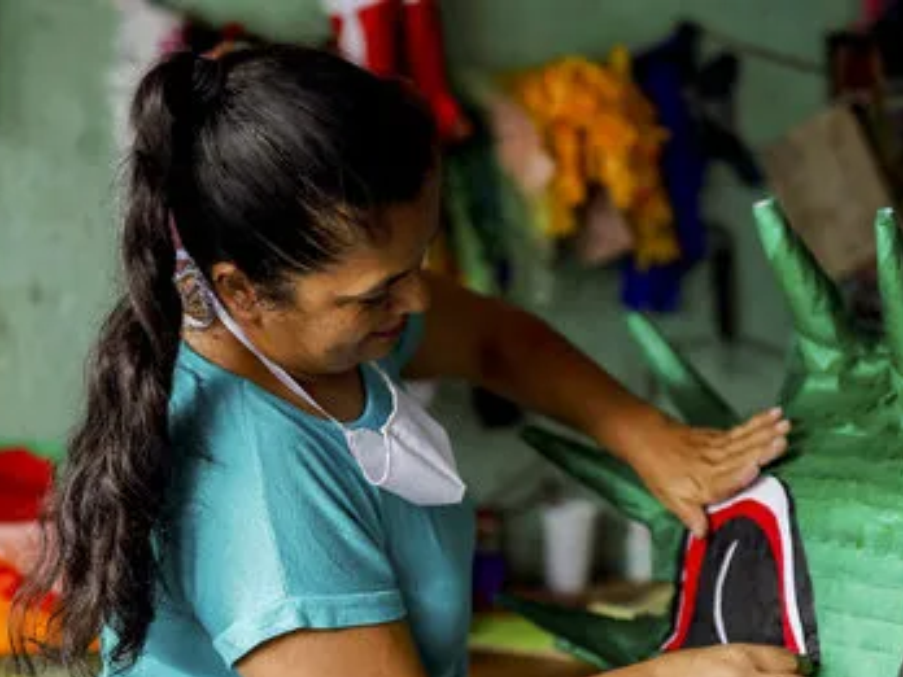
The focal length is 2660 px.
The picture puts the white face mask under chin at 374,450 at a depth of 212 centimeters.
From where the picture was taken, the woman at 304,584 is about 200 centimeters away.
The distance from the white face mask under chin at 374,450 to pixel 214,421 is 13 centimeters.
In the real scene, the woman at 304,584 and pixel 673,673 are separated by 29 centimeters, point to point.
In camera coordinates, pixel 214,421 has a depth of 207 centimeters.
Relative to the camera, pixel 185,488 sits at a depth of 206 centimeters.
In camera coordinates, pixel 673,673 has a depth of 200 centimeters.
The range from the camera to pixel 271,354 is 210 centimeters.
